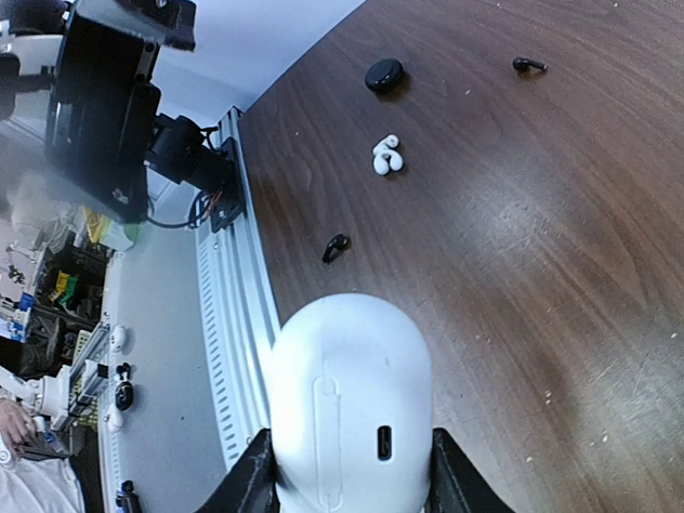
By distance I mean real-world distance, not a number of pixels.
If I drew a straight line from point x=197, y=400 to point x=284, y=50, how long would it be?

23.4 inches

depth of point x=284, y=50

23.6 inches

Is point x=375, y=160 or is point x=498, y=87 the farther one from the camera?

point x=375, y=160

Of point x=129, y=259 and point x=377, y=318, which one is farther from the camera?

point x=129, y=259

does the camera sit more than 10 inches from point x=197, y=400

yes

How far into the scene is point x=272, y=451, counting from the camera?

3.4 inches

